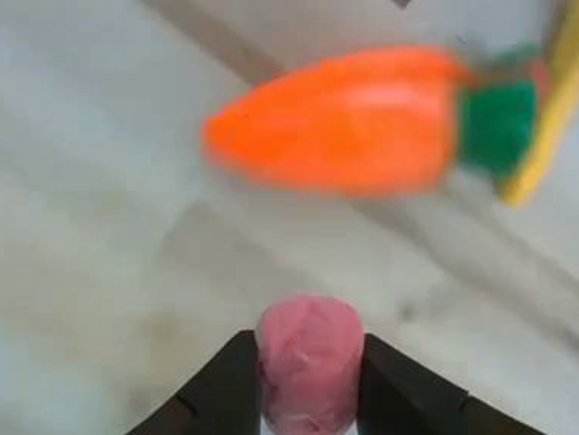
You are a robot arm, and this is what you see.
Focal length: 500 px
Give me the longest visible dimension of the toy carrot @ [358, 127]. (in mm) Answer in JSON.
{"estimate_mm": 97}
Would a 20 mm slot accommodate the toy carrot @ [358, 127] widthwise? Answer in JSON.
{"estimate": false}
